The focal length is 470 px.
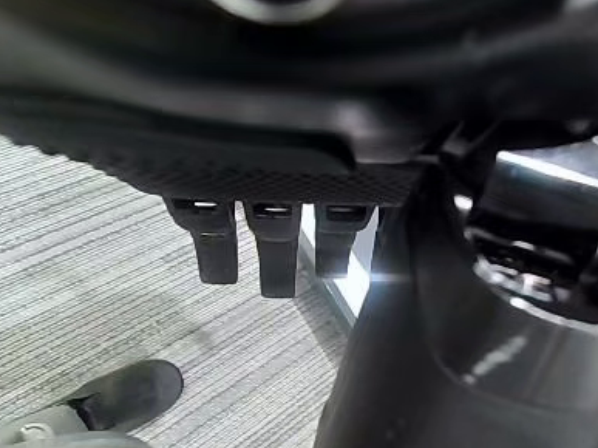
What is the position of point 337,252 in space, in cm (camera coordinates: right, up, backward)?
(1.4, -1.0, -16.5)

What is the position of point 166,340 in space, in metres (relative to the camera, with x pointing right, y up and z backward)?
(-0.151, -0.134, -0.533)

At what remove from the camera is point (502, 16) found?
47 mm

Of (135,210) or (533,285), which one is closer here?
(533,285)

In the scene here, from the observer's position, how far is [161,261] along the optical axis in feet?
1.83

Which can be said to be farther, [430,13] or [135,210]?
[135,210]

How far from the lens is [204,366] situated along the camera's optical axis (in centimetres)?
53.6

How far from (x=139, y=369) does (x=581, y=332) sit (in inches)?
20.32

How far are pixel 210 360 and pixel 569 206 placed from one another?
0.53 metres

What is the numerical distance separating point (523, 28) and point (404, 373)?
44 mm

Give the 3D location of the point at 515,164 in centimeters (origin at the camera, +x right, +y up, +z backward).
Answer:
(2.6, 0.7, -5.6)

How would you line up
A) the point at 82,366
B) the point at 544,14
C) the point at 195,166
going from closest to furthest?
the point at 544,14
the point at 195,166
the point at 82,366

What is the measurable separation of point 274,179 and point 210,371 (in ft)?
1.65

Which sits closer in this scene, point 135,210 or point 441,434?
point 441,434

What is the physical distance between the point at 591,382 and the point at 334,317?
1.836 feet

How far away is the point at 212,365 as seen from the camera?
1.768 ft

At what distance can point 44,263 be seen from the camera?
20.61 inches

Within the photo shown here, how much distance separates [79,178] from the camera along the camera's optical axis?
22.08 inches

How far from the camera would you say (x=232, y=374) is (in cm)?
54.3

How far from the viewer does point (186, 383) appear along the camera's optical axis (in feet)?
1.72

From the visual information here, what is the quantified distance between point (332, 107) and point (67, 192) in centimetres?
56.0

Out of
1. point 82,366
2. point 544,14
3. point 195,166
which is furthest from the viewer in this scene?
point 82,366

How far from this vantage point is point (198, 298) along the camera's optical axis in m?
0.56
